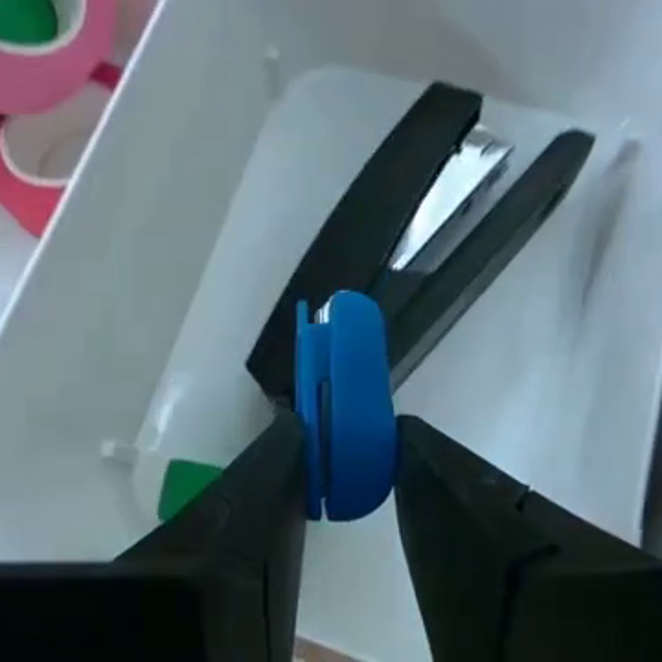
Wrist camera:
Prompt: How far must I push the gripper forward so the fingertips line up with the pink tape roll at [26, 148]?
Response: around 12 cm

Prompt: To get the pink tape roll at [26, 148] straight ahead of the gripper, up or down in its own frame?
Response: up

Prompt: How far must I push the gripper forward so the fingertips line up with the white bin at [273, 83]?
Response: around 17 cm

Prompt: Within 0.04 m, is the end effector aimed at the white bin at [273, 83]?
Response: nope

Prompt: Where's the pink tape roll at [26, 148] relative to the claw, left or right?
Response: left

